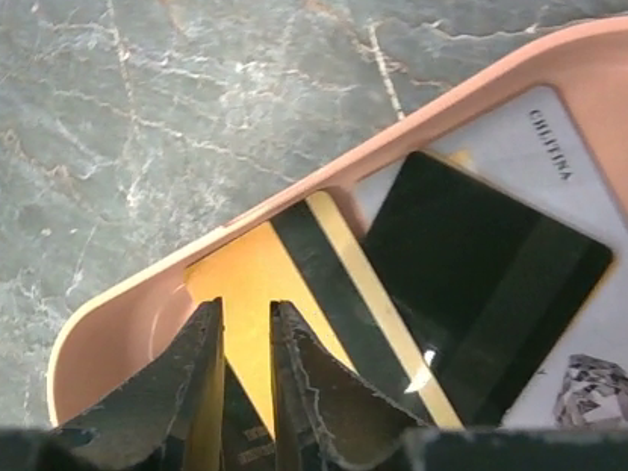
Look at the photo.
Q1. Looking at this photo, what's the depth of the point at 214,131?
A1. 7.6 in.

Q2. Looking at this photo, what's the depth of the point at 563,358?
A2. 6.6 in.

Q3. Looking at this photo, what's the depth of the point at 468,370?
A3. 6.9 in.

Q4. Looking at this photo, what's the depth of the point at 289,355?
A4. 4.2 in.

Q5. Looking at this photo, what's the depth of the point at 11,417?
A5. 9.7 in.

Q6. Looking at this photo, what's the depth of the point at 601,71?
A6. 6.2 in.

